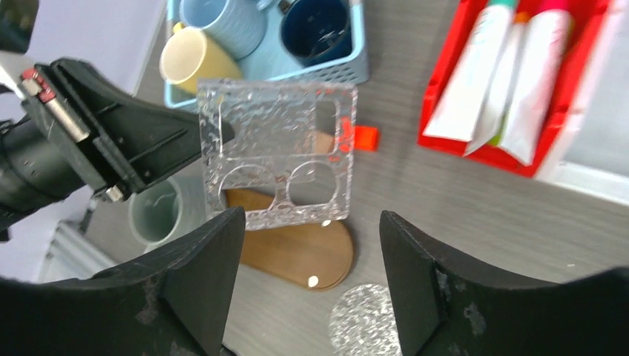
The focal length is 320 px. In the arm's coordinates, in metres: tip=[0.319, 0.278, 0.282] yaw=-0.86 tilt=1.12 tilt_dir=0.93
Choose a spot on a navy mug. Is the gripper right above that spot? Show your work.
Navy mug: pixel (315, 27)
Where the gripper would land: (405, 231)
Gap right in the image ≈ -0.092 m
Gap up in the image ≈ 0.264 m
Image right, in the arm's axes = (cos(yaw), sin(yaw)) = (cos(-0.86), sin(-0.86)) = (0.652, -0.758)
Image up, in the arm's axes = (-sin(yaw), cos(yaw)) = (0.758, 0.652)
Move = gap right * image right + gap up * image up = -0.092 * (0.652, -0.758) + 0.264 * (0.758, 0.652) = (0.140, 0.242) m
New position = tip + move = (0.319, 0.278) + (0.140, 0.242) = (0.459, 0.520) m
Length of the move = sqrt(0.140^2 + 0.242^2) = 0.280 m
Lined up (within 0.02 m)? 0.280 >= 0.02, so no
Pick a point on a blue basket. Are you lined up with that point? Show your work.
Blue basket: pixel (346, 70)
Where the gripper would land: (405, 231)
Gap right in the image ≈ -0.050 m
Gap up in the image ≈ 0.191 m
Image right, in the arm's axes = (cos(yaw), sin(yaw)) = (cos(-0.86), sin(-0.86)) = (0.652, -0.758)
Image up, in the arm's axes = (-sin(yaw), cos(yaw)) = (0.758, 0.652)
Move = gap right * image right + gap up * image up = -0.050 * (0.652, -0.758) + 0.191 * (0.758, 0.652) = (0.112, 0.162) m
New position = tip + move = (0.319, 0.278) + (0.112, 0.162) = (0.431, 0.440) m
Length of the move = sqrt(0.112^2 + 0.162^2) = 0.197 m
Lined up (within 0.02 m)? 0.197 >= 0.02, so no
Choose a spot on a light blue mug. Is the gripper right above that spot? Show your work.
Light blue mug: pixel (230, 20)
Where the gripper would land: (405, 231)
Gap right in the image ≈ -0.209 m
Gap up in the image ≈ 0.291 m
Image right, in the arm's axes = (cos(yaw), sin(yaw)) = (cos(-0.86), sin(-0.86)) = (0.652, -0.758)
Image up, in the arm's axes = (-sin(yaw), cos(yaw)) = (0.758, 0.652)
Move = gap right * image right + gap up * image up = -0.209 * (0.652, -0.758) + 0.291 * (0.758, 0.652) = (0.084, 0.348) m
New position = tip + move = (0.319, 0.278) + (0.084, 0.348) = (0.403, 0.626) m
Length of the move = sqrt(0.084^2 + 0.348^2) = 0.358 m
Lined up (within 0.02 m)? 0.358 >= 0.02, so no
